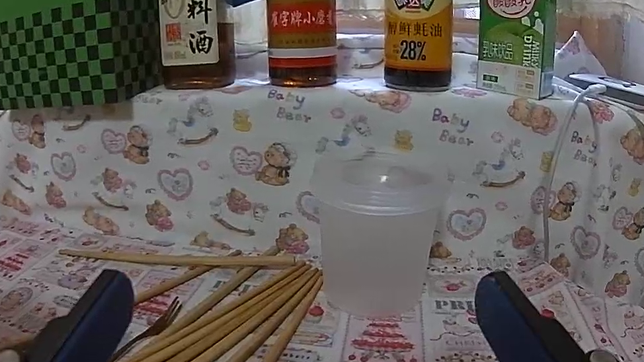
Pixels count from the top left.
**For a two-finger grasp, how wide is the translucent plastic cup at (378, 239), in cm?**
7.7 cm

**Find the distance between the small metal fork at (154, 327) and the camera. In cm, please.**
25.2 cm

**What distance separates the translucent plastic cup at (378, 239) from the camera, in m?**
0.244 m

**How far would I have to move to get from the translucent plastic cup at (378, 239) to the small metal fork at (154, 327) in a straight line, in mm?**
166 mm

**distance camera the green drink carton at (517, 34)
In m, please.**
0.298 m

